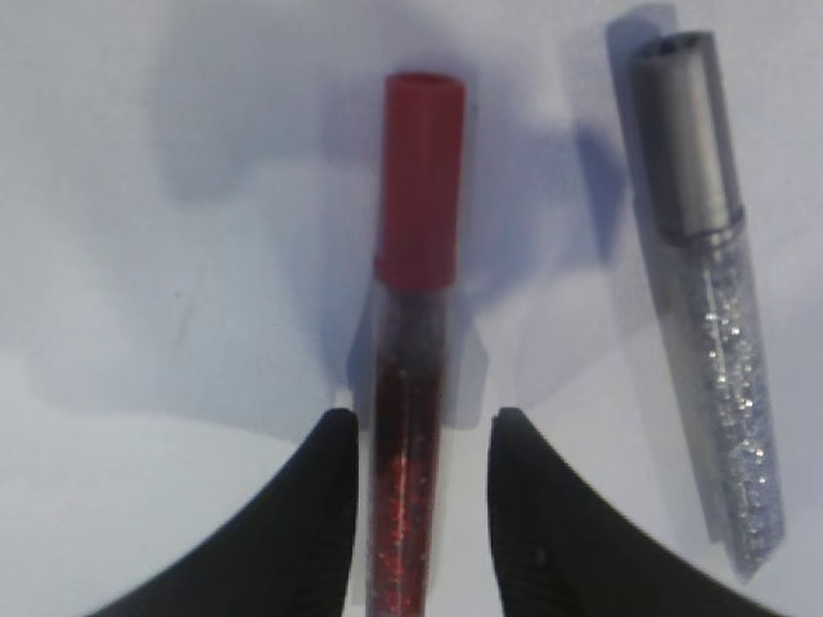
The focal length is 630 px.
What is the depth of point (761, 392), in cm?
12.5
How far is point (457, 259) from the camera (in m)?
0.12
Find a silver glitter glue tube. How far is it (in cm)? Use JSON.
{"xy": [675, 71], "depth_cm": 9.4}
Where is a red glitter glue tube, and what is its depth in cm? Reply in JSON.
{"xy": [425, 103], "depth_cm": 9.2}
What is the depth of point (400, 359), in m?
0.11
